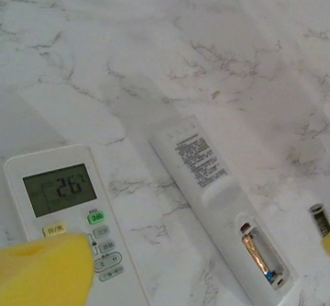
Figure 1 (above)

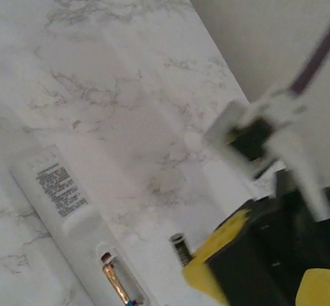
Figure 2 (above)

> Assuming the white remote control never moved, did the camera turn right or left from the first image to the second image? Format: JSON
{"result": "right"}
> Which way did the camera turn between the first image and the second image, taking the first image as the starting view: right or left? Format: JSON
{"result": "right"}
